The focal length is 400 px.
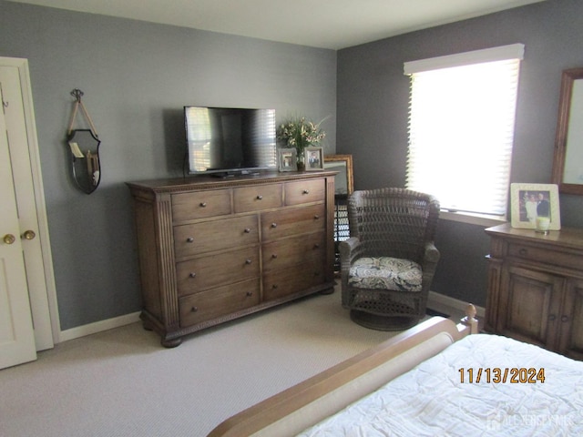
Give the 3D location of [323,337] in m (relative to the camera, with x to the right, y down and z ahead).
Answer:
(0.26, 0.95, 3.19)

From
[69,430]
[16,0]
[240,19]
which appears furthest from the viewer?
[240,19]

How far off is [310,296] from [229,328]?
3.10ft

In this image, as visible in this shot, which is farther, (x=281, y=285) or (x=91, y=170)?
(x=281, y=285)

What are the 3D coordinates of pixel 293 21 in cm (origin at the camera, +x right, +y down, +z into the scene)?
(2, -162, 329)

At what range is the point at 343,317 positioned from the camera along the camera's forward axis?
3523 millimetres

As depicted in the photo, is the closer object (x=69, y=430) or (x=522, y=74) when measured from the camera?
(x=69, y=430)

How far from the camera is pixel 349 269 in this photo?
3.33 metres

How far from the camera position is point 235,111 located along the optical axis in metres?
3.48

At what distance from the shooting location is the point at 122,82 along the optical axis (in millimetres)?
3158

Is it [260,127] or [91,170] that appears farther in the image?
[260,127]

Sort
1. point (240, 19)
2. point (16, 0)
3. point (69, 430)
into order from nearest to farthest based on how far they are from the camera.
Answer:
point (69, 430)
point (16, 0)
point (240, 19)

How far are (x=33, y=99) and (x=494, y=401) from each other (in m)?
3.26

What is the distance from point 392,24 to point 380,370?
302 centimetres

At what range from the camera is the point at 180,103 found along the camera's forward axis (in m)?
3.45

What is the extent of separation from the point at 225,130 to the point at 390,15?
1628 millimetres

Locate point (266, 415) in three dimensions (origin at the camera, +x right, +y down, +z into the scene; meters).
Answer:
(-0.08, 0.61, 1.25)

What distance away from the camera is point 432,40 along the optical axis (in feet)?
11.7

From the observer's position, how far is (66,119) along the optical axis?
297 cm

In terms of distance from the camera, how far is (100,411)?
2.36 metres

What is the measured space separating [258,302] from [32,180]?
197cm

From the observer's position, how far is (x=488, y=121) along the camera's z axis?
3.30 m

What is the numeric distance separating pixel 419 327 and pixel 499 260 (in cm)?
135
